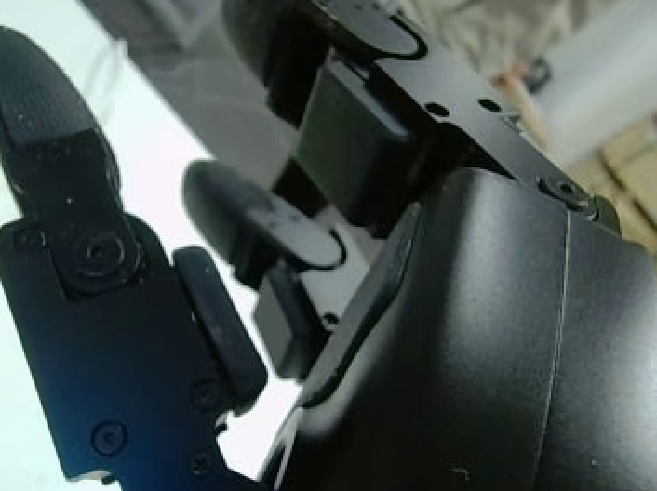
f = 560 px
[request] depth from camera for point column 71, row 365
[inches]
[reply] 3 in
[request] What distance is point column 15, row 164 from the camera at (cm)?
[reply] 8 cm
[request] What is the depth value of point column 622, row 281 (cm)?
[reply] 7 cm
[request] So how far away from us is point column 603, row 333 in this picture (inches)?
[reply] 3 in
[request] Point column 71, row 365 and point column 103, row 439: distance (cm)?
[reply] 1 cm
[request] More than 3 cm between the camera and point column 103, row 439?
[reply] Yes
